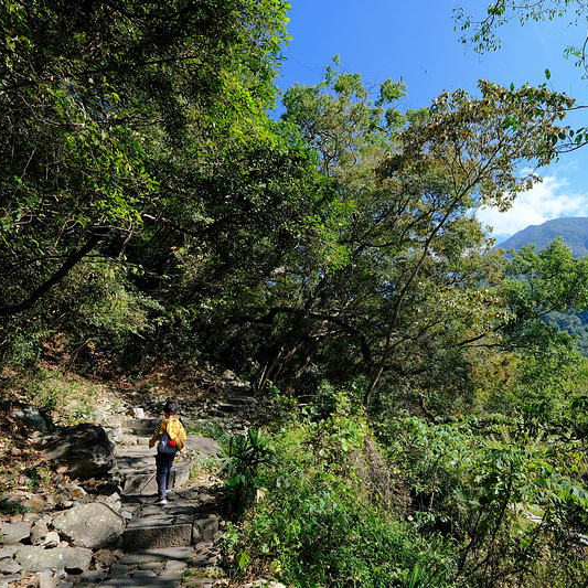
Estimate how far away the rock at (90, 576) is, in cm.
346.9
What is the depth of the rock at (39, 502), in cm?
439.1
